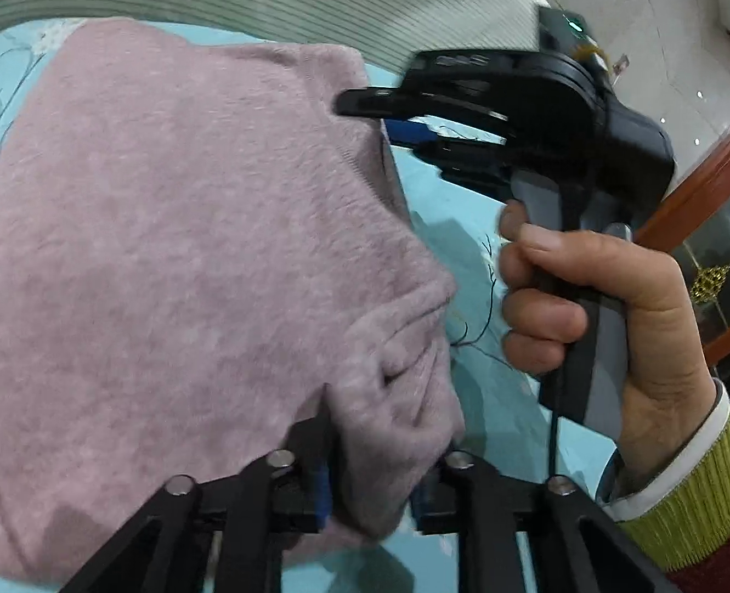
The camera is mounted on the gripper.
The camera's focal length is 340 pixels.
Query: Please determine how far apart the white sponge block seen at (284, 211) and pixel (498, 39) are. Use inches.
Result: Can't see any white sponge block.
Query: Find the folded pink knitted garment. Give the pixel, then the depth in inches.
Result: (173, 247), 4.4 in
